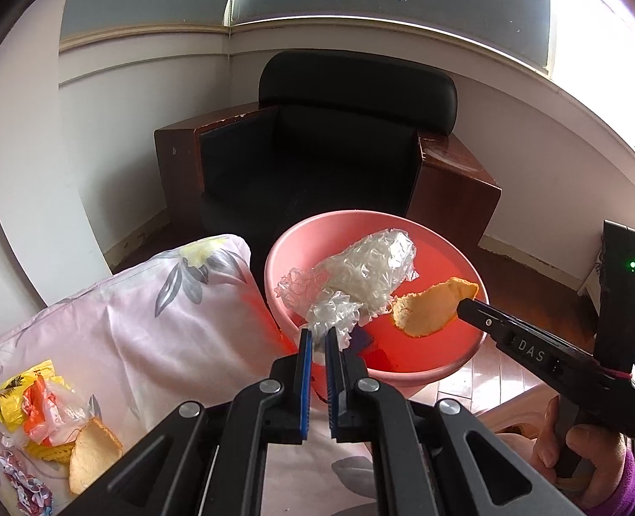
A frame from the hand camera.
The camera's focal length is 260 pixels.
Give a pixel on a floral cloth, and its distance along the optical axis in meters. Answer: (x=151, y=314), 0.214 m
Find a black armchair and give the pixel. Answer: (x=333, y=152)
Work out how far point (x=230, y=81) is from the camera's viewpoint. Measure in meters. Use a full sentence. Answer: From where the picture was taken, point (x=230, y=81) is about 1.179 m away.
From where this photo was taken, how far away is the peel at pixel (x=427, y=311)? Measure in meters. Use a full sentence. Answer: From where the picture was taken, the peel at pixel (x=427, y=311) is about 0.214 m away.
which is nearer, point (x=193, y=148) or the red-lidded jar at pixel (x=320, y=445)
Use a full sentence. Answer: No red-lidded jar in view, so I can't say.
